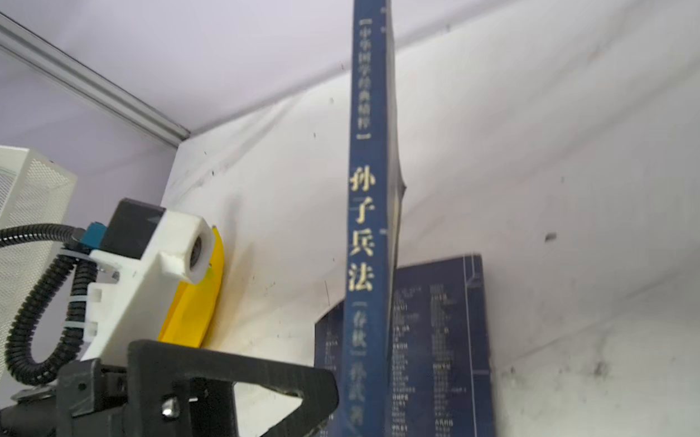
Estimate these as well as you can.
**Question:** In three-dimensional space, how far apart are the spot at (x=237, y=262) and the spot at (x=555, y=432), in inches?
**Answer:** About 13.4 inches apart.

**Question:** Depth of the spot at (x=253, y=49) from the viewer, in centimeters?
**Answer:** Approximately 48.1 centimeters.

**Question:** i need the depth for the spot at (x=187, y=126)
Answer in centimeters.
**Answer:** Its depth is about 68.6 centimeters.

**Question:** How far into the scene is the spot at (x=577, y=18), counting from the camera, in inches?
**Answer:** 10.8 inches.

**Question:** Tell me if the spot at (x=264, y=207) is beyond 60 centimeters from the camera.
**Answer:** no

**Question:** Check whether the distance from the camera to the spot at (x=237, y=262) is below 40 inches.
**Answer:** yes

